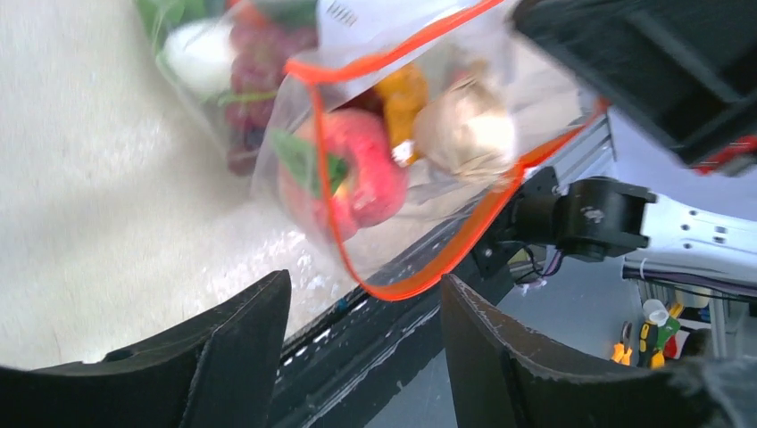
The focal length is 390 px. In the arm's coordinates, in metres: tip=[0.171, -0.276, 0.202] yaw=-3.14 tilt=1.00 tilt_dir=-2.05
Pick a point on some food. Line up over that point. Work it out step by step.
Food: at (369, 189)
Where the gripper would land: (231, 245)
Gap right in the picture ≈ 0.026 m
Gap up in the picture ≈ 0.038 m
Picture right, in the arm's axes = (cos(yaw), sin(yaw)) = (cos(-3.14), sin(-3.14)) = (-1.000, -0.002)
Picture up, in the arm's axes = (-sin(yaw), cos(yaw)) = (0.002, -1.000)
Move = gap right × picture right + gap up × picture up = 0.026 × (-1.000, -0.002) + 0.038 × (0.002, -1.000) = (-0.026, -0.038) m
Target = tip + move = (0.171, -0.276) + (-0.026, -0.038) = (0.145, -0.314) m
Distance to move = √((-0.026)² + (-0.038)²) = 0.046 m
Lined up to begin with (within 0.02 m)? 0.046 ≥ 0.02, so no
